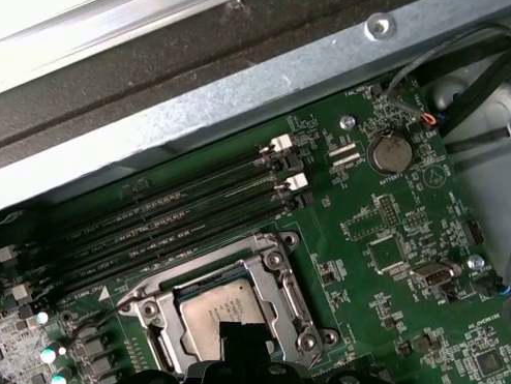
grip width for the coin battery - 22 millimeters
